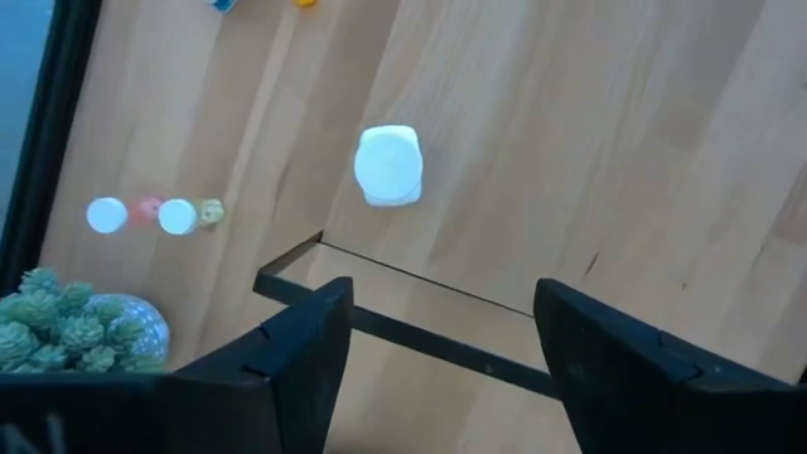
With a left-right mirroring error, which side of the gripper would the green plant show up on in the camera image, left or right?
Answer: right
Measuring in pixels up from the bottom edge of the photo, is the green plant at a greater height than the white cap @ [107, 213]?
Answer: no
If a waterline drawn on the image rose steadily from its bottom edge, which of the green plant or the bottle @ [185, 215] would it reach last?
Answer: the bottle
